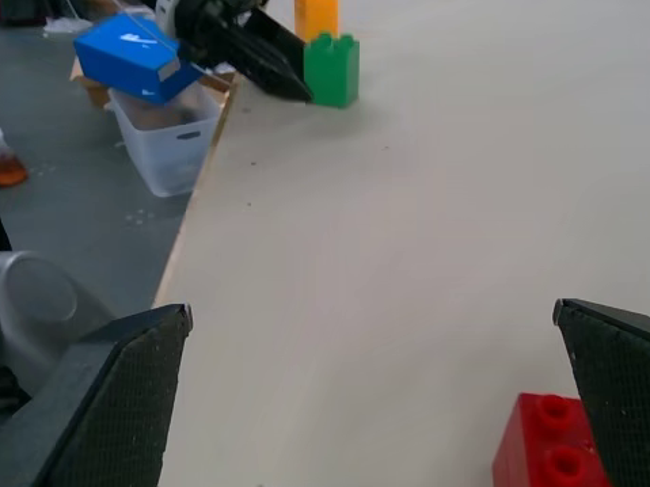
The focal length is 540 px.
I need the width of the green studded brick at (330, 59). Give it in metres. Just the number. 0.036
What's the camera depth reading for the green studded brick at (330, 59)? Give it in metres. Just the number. 0.351
